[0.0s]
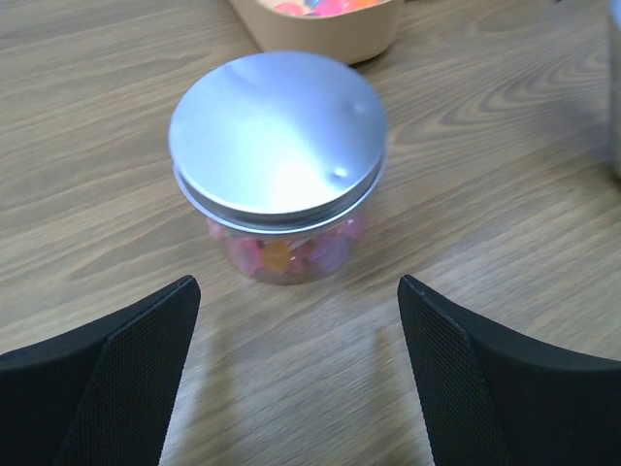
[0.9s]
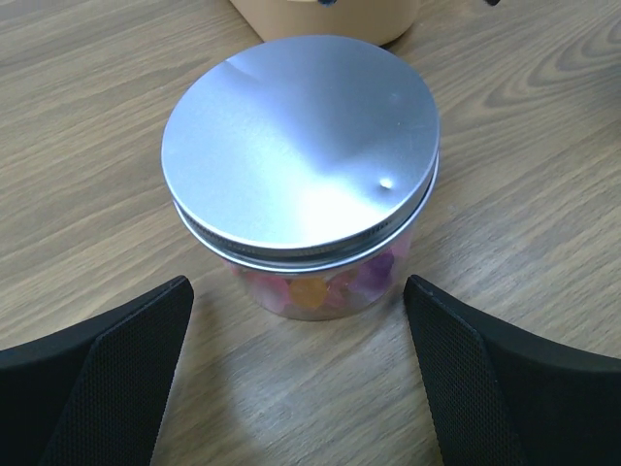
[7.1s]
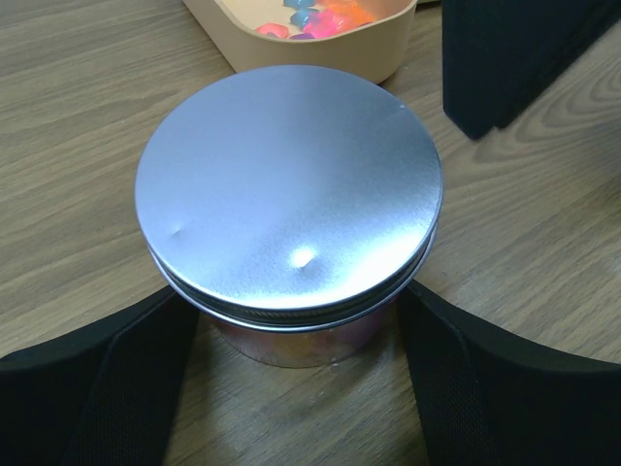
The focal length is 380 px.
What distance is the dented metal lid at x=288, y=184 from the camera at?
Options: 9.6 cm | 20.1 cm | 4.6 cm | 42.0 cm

9.6 cm

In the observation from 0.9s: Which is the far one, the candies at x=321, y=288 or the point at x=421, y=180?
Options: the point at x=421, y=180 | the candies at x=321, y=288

the candies at x=321, y=288

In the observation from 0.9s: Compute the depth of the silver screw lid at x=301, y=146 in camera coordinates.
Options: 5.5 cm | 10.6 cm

10.6 cm

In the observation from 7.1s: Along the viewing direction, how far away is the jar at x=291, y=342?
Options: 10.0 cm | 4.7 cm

10.0 cm

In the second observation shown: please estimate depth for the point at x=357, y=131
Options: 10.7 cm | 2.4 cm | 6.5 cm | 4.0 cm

10.7 cm

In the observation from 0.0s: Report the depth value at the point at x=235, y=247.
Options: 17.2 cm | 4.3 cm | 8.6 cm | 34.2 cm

17.2 cm

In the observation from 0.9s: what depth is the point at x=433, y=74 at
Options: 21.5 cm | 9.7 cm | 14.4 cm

21.5 cm

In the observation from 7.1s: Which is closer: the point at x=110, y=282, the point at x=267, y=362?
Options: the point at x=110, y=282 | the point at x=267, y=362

the point at x=267, y=362

